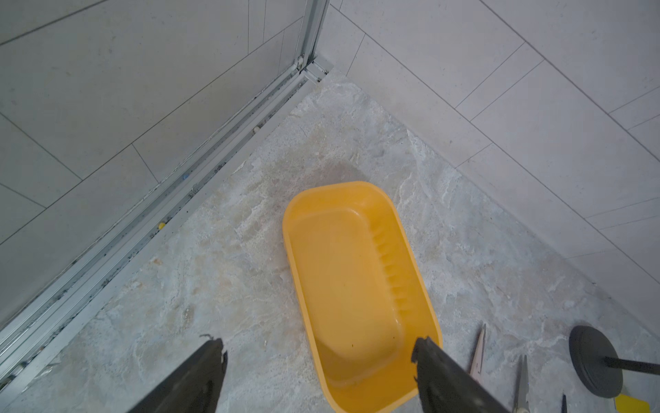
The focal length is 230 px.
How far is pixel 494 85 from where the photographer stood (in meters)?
0.385

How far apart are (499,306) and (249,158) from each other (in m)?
0.487

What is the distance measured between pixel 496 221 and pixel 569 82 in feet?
0.784

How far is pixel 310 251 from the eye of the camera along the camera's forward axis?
0.331 meters

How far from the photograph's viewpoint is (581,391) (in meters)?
0.405

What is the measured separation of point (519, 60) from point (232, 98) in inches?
17.74

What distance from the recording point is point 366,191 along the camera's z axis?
336 millimetres

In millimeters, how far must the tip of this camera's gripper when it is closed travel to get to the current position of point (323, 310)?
226

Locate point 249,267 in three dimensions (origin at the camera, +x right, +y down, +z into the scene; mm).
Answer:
(-94, 63, 299)

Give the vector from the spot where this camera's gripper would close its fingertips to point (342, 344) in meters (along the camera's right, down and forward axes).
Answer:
(0.028, 0.109, 0.209)

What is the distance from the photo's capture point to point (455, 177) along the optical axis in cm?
47.7

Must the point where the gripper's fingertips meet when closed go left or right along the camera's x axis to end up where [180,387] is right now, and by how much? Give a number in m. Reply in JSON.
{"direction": "left", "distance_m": 0.042}

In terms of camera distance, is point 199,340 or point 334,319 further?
point 334,319

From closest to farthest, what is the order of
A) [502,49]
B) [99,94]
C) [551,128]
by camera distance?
[99,94]
[502,49]
[551,128]

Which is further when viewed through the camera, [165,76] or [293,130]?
[293,130]

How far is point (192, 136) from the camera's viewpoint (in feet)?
1.132

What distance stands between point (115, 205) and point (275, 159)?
21.2 cm

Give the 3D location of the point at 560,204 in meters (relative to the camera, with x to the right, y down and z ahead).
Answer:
(0.469, -0.021, 0.451)

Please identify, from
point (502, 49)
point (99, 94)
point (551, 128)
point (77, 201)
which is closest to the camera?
point (99, 94)

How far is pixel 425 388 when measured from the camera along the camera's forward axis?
0.280 feet

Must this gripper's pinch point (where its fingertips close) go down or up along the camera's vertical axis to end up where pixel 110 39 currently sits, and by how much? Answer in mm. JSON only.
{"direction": "up", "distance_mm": 186}

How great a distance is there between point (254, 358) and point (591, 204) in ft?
2.043

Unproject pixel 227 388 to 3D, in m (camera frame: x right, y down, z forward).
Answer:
(-0.104, 0.177, 0.253)

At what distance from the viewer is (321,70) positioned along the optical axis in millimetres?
479

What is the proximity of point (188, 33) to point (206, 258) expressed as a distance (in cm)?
23.7

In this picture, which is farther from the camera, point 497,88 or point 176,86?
point 497,88

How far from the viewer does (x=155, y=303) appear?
25.7 centimetres
